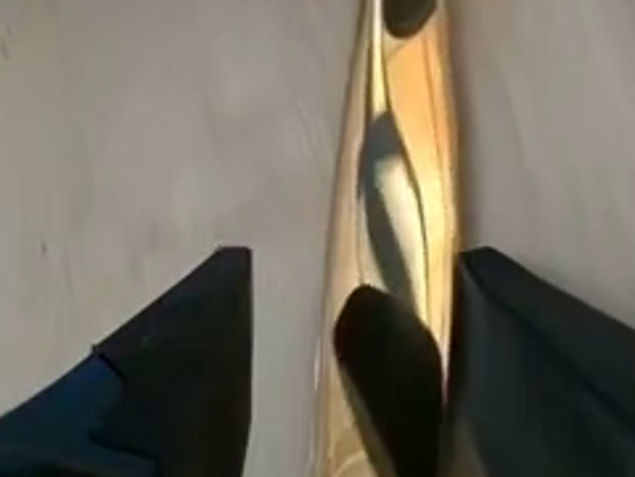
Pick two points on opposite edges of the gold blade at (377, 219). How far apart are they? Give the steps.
True span ≈ 1.6 cm
Edge pixels: (334, 216), (455, 227)
Span in pixels = √((455 - 334)² + (227 - 216)²) = 121 px
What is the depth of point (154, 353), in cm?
7.7
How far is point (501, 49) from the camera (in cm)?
10.7
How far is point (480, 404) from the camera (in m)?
0.093
